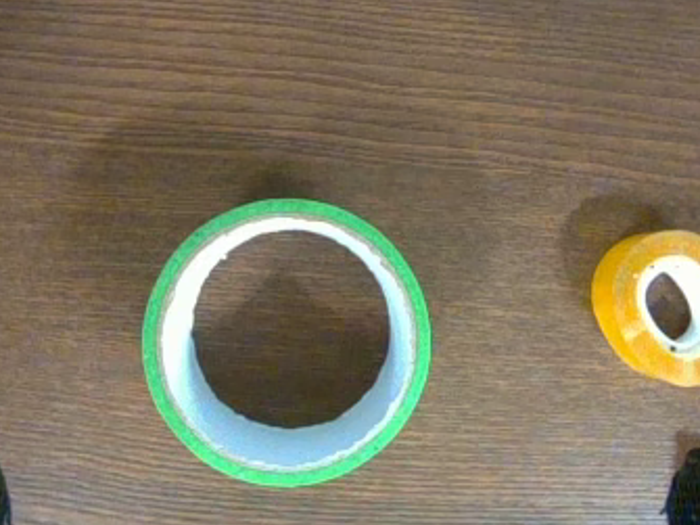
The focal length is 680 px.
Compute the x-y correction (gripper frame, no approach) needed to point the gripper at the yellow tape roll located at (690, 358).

Right by 5.0 inches, down by 3.0 inches

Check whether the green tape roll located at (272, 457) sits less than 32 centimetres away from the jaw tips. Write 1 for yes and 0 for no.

1

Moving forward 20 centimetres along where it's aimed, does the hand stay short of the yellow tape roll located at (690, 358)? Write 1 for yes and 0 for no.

0

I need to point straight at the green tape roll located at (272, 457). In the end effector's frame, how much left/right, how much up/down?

Left by 0.9 inches, down by 3.3 inches

